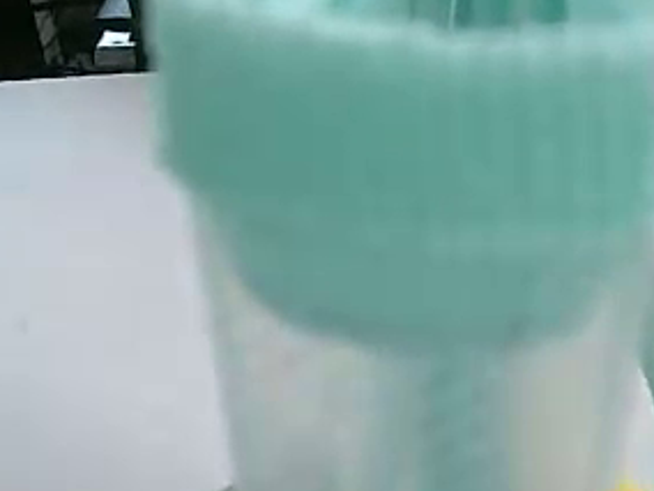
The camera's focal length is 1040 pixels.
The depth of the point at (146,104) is 0.483 meters.
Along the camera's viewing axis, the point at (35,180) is 0.438 meters out.
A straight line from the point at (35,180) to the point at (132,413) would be 0.143 meters long.
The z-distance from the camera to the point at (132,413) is 0.334 meters.
